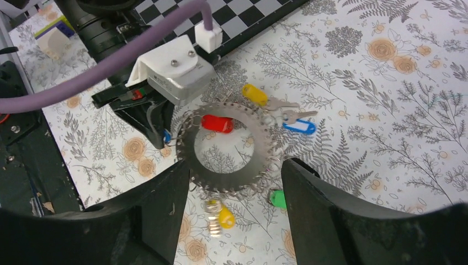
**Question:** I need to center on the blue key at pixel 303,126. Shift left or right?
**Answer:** right

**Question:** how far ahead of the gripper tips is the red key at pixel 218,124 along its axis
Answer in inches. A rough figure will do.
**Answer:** about 6 inches

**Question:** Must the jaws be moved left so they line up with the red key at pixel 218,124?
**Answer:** yep

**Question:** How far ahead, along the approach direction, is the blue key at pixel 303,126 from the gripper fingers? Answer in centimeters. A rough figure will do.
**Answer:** about 15 centimeters

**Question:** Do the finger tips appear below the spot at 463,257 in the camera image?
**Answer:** nope

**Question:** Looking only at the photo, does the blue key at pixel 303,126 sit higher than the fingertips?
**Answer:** yep

